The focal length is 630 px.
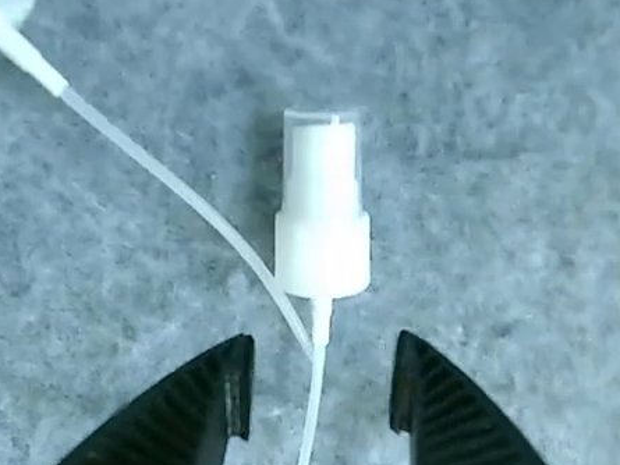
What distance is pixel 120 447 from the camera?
0.307 ft

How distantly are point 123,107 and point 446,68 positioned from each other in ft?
0.245

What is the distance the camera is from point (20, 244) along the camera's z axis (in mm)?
155

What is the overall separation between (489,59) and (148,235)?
0.091 m

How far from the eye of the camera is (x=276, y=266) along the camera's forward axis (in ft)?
0.487

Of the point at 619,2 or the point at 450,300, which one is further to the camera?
the point at 450,300

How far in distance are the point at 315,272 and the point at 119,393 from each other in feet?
0.234

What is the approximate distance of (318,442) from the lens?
18.0cm

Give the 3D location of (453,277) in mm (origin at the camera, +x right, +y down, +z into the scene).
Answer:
(37, 12, 163)

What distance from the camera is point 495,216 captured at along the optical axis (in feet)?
0.518

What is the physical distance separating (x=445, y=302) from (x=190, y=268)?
67 mm

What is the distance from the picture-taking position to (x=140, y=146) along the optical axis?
148 mm

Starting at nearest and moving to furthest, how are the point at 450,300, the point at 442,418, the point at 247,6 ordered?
the point at 442,418, the point at 247,6, the point at 450,300

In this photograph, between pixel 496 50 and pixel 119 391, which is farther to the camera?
pixel 119 391

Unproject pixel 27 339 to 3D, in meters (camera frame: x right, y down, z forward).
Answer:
(-0.074, 0.028, 0.164)

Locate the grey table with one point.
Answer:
(564, 70)

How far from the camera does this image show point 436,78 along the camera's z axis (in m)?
0.145

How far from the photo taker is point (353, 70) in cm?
14.4
